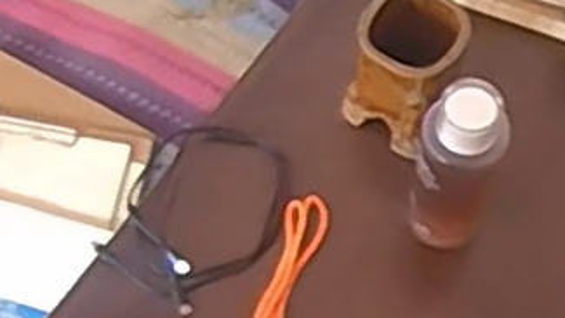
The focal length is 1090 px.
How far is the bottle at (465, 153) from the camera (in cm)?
87.1
